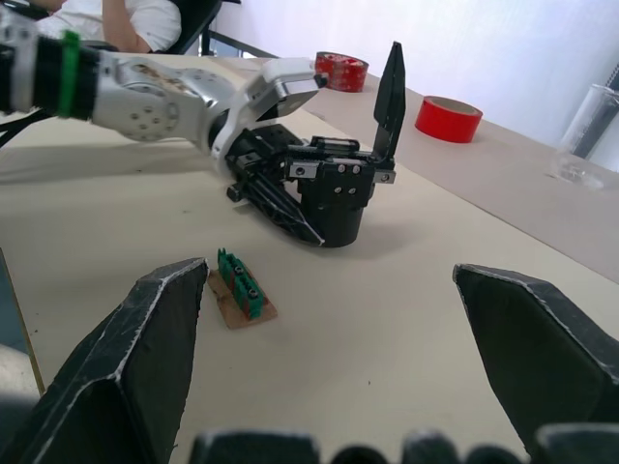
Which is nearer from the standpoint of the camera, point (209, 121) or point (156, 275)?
point (156, 275)

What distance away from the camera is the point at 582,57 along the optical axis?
75.6 cm

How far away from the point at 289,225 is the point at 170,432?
0.731ft

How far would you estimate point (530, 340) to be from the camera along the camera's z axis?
0.073 meters

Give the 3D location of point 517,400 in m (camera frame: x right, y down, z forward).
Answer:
(0.042, 0.035, 0.077)

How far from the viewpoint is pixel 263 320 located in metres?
0.229

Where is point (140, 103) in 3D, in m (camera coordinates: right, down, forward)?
(-0.135, -0.098, 0.296)

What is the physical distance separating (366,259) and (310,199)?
0.212ft

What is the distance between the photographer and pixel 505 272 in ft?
0.291

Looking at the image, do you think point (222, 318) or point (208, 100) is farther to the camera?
point (208, 100)

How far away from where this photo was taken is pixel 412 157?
1.620 feet

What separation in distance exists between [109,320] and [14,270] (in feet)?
0.701

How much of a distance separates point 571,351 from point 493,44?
96.2cm

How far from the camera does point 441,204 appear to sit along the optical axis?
40.1cm

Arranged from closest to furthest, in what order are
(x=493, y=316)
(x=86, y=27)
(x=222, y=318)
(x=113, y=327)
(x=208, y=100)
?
1. (x=113, y=327)
2. (x=493, y=316)
3. (x=222, y=318)
4. (x=208, y=100)
5. (x=86, y=27)

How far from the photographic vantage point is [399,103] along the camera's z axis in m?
0.248

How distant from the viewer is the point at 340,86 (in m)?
0.719

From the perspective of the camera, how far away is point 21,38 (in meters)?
0.255

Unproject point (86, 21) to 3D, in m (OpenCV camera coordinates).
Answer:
(-0.716, -0.653, 1.184)

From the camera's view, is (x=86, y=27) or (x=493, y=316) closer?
(x=493, y=316)

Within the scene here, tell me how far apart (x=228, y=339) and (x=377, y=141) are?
0.166 m

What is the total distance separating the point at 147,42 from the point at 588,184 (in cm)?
128.2

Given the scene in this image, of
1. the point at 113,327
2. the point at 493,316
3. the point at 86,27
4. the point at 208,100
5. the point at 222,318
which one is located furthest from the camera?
the point at 86,27
